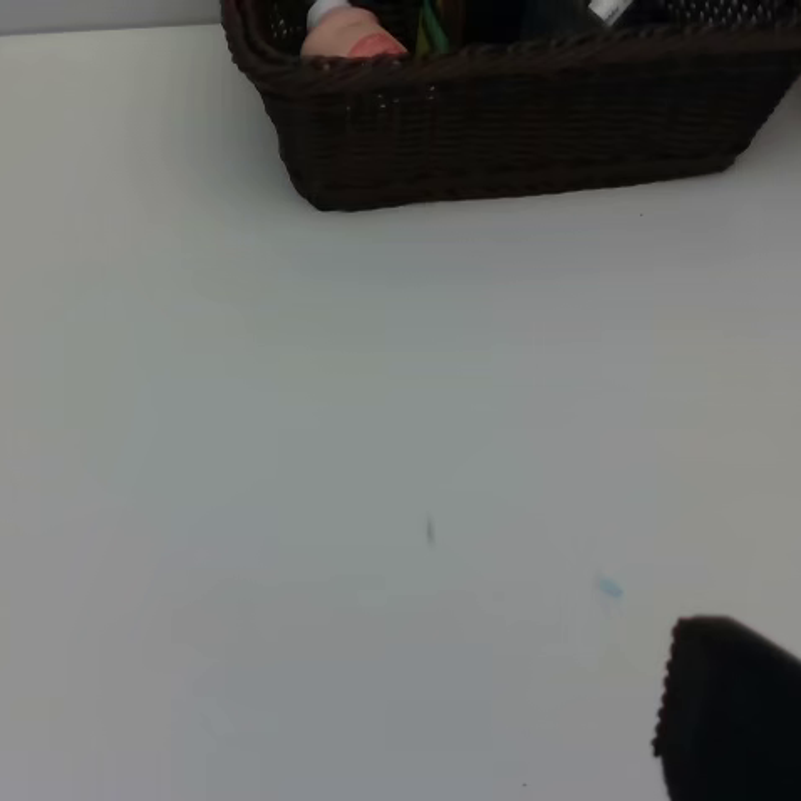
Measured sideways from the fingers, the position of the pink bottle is 3.0 cm right.
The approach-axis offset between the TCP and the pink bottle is 42.0 cm.
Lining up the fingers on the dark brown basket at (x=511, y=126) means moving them 10.1 cm right and 1.1 cm up.
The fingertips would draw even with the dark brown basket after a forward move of 37.8 cm.
